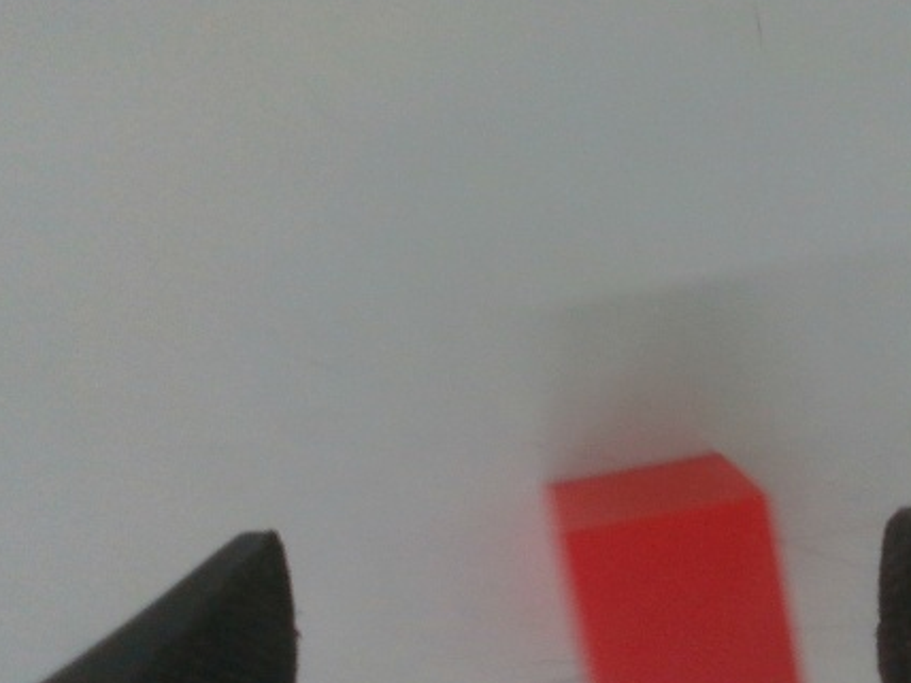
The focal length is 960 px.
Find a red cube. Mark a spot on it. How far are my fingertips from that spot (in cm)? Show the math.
Where the fingertips would meet: at (607, 585), depth ≈ 11.9 cm
Red cube: at (677, 586), depth ≈ 20.1 cm
Ahead = object depth − fingertip depth = 20.1 − 11.9 = 8.2 cm
Right of the fingertips ≈ 1.7 cm
Down from the fingertips ≈ 2.0 cm
Straight-line distance = √(ahead² + right² + down²) = √(8.2² + 1.7² + 2.0²) = 8.6 cm
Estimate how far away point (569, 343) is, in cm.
25.5
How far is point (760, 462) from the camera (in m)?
0.261
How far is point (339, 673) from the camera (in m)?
0.257
